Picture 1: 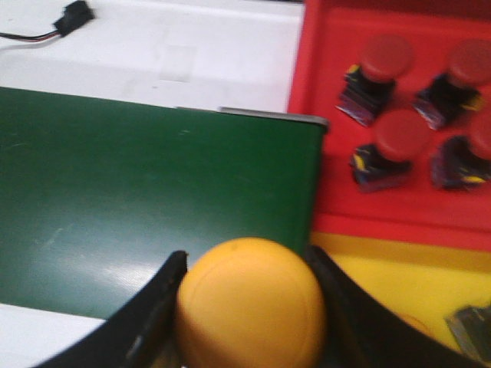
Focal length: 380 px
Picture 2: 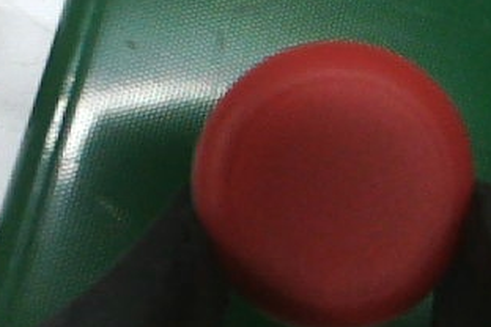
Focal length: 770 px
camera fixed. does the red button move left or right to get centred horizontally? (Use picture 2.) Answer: left
